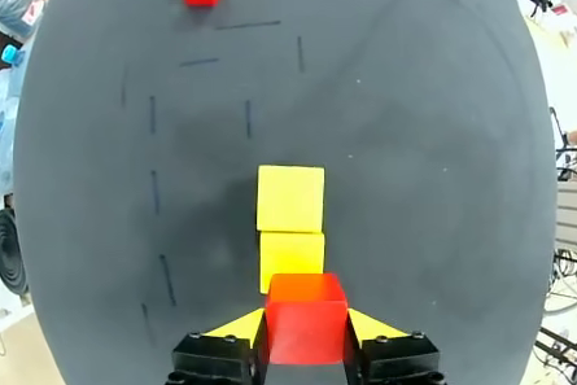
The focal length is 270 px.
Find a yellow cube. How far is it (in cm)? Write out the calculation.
Position in the image: (291, 191)
Endpoints: (258, 198), (322, 200)
Size in pixels = sqrt((322 - 258)^2 + (200 - 198)^2) = 64 px
Physical size ≈ 2.9 cm
Distance from the camera = focal length * physical size / size in pixels = 270 * 2.9 / 64 = 12.2 cm
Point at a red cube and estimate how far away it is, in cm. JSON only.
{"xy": [306, 310], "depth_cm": 9.7}
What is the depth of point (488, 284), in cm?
24.4
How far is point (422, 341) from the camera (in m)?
0.069
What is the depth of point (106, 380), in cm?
20.6
